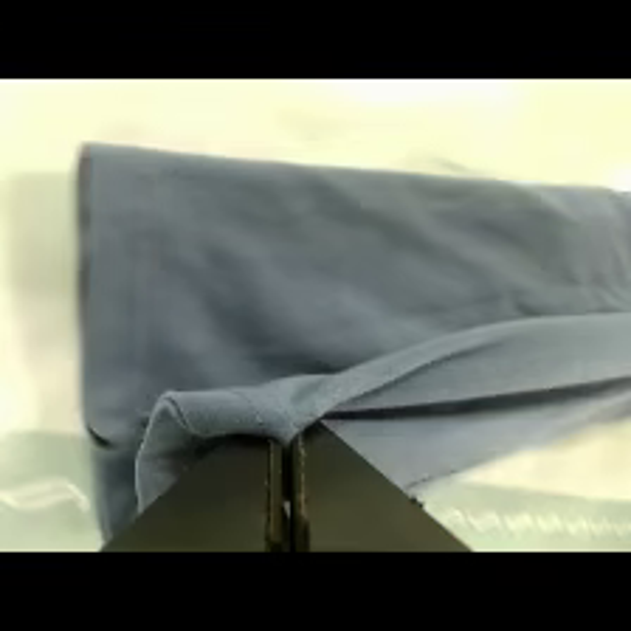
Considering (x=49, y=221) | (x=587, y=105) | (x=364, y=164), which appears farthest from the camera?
(x=587, y=105)

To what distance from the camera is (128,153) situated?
0.22 meters

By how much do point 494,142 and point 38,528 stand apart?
267 millimetres

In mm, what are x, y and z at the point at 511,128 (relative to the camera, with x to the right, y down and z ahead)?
(110, -101, 342)

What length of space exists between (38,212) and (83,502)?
3.61 inches

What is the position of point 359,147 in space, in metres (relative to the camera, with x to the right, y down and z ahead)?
(0.027, -0.073, 0.277)

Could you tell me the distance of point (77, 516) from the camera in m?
0.21

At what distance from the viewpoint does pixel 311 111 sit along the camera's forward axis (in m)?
0.26

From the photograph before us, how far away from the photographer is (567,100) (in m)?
0.37

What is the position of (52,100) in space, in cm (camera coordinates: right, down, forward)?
(-7.1, -6.6, 19.8)

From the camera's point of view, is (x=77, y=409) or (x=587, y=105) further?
(x=587, y=105)

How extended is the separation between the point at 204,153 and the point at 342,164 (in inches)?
2.52

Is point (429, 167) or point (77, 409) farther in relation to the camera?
point (429, 167)

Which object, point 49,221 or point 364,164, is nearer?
point 49,221

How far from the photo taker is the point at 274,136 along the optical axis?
0.25m

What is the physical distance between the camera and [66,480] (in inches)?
8.31

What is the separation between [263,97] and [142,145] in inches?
2.14

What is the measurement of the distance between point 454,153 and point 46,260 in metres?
0.20

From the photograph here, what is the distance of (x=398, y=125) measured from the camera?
28.8 cm

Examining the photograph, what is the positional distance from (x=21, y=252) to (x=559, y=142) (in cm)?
29.5

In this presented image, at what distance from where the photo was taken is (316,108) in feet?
0.86

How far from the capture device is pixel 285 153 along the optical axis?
254 millimetres

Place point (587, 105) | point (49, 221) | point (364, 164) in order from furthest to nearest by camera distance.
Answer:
point (587, 105), point (364, 164), point (49, 221)
